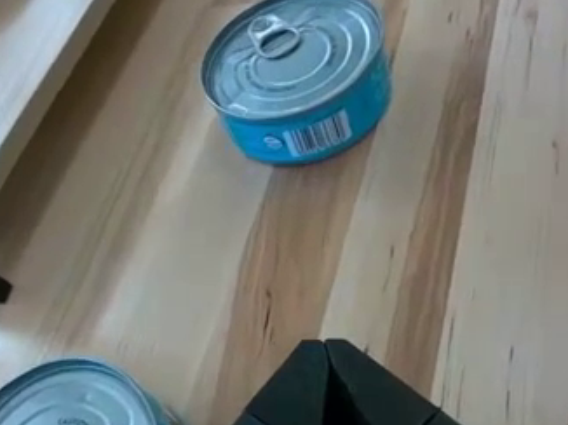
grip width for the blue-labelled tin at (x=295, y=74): 7.6 centimeters
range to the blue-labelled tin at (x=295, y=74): 24.5 centimeters
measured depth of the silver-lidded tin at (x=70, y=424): 19.2 centimeters
